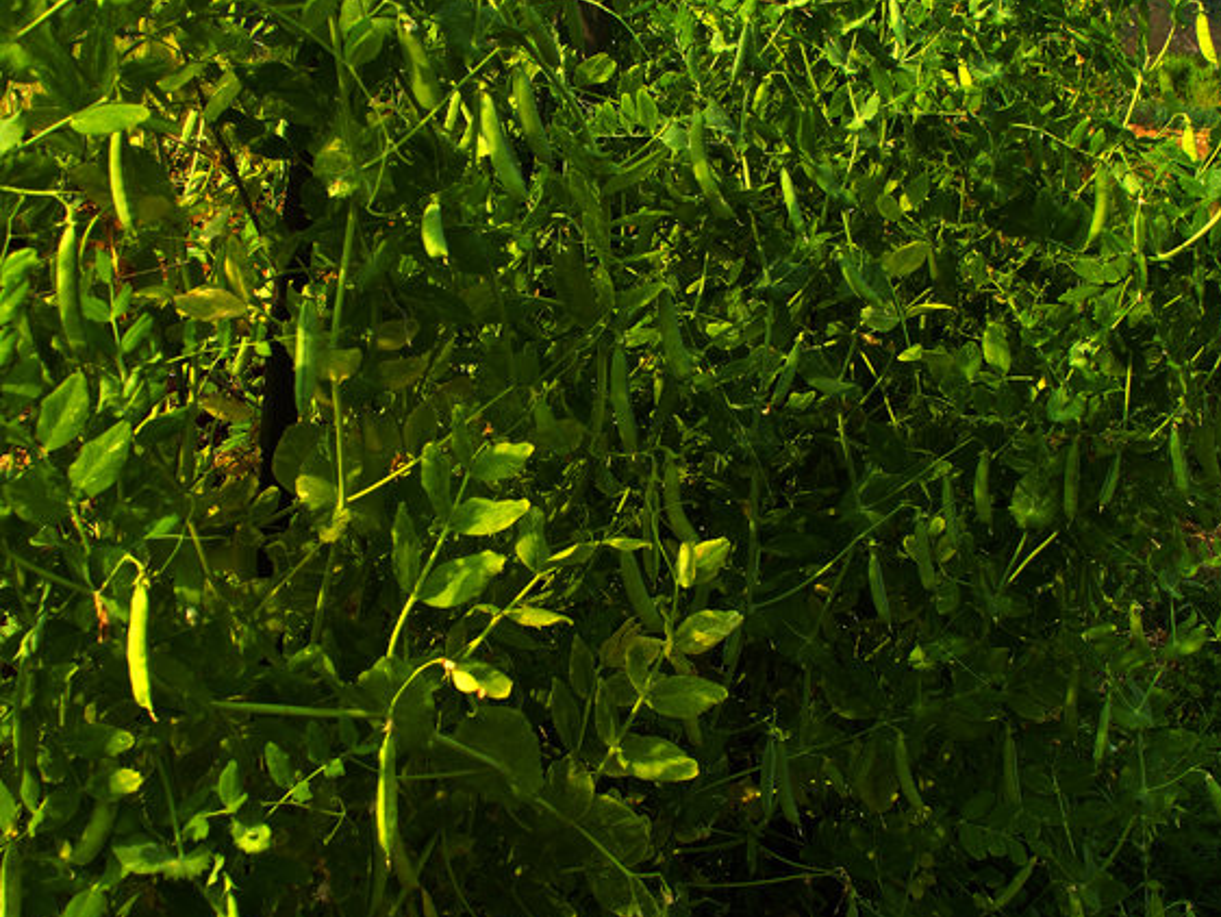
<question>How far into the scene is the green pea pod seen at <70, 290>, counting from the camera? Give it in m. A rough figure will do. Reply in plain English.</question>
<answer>The green pea pod seen at <70, 290> lies at roughly 1.18 metres from the camera.</answer>
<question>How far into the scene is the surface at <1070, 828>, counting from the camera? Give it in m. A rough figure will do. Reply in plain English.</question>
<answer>The surface at <1070, 828> lies at roughly 1.37 metres from the camera.</answer>
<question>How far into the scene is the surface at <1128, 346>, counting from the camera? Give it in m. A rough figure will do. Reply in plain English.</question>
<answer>The surface at <1128, 346> lies at roughly 1.34 metres from the camera.</answer>
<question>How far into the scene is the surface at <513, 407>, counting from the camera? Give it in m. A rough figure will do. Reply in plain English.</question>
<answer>The surface at <513, 407> lies at roughly 1.25 metres from the camera.</answer>
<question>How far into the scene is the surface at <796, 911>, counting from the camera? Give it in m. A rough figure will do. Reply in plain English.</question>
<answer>The surface at <796, 911> lies at roughly 1.44 metres from the camera.</answer>
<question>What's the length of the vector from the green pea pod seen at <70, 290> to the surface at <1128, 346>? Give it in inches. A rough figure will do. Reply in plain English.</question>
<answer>The direct distance between the green pea pod seen at <70, 290> and the surface at <1128, 346> works out to 24 inches.</answer>
